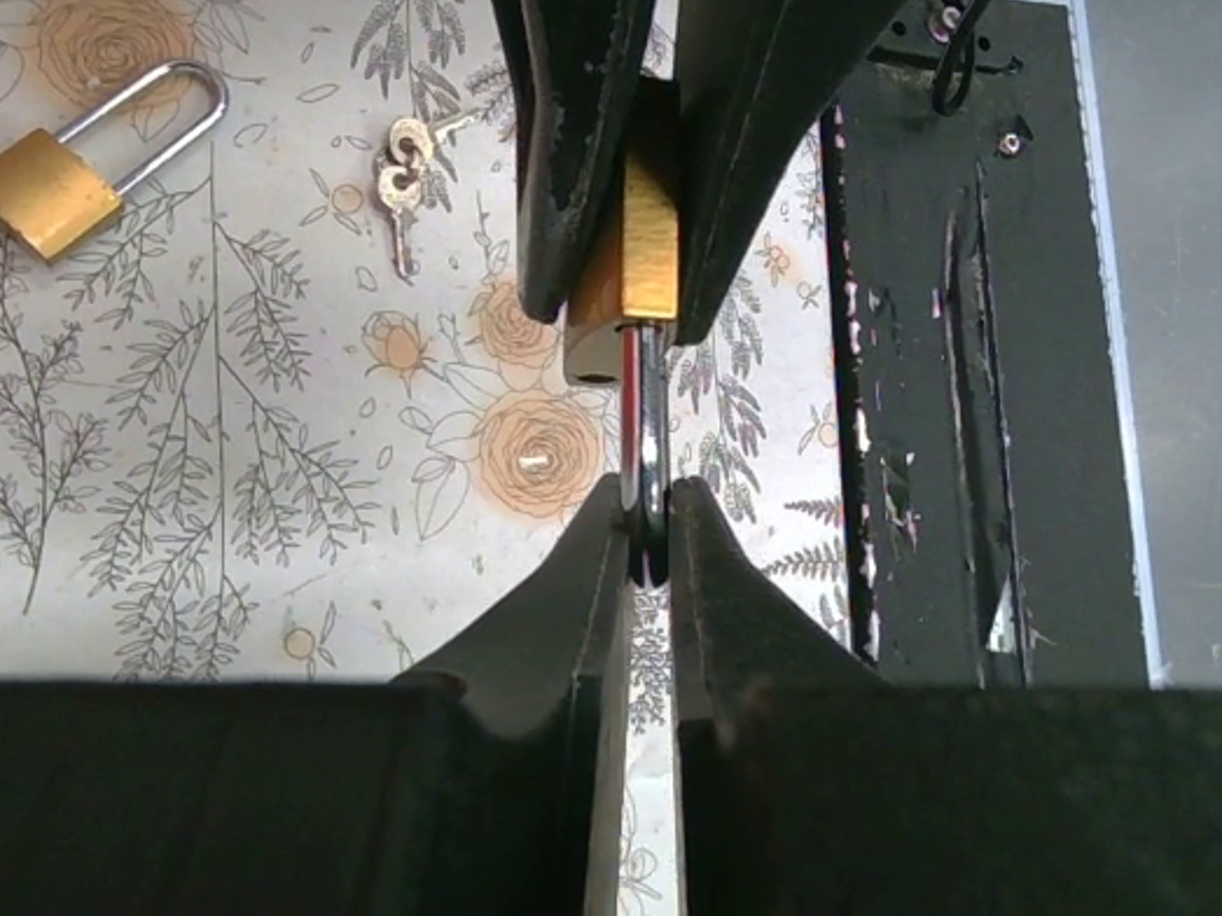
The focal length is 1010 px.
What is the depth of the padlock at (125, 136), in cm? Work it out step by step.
Actual span ~ 7.4 cm
Edge pixels: (3, 223), (216, 72)
Span in pixels = sqrt((216 - 3)**2 + (223 - 72)**2) = 261 px
Depth = focal length * actual span / span in pixels = 1010 * 7.4 / 261 = 28.6 cm
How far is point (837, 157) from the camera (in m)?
0.376
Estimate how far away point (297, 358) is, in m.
0.295
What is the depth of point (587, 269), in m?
0.125
